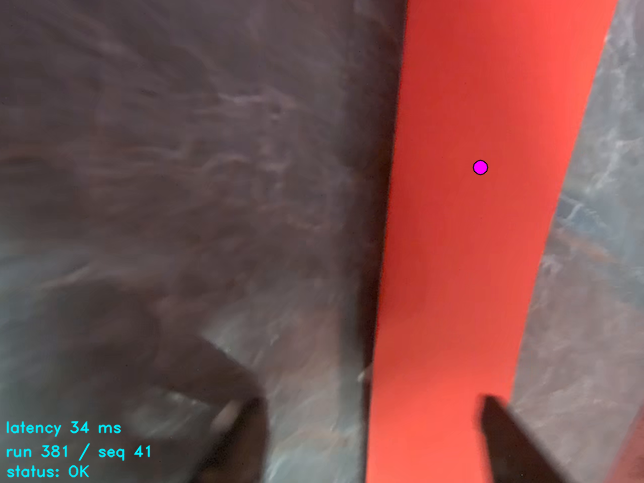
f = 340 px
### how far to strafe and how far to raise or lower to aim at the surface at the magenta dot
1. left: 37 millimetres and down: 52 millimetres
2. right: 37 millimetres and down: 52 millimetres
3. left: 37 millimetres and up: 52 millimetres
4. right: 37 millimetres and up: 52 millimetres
4

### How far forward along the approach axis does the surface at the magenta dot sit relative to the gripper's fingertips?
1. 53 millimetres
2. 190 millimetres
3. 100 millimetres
1

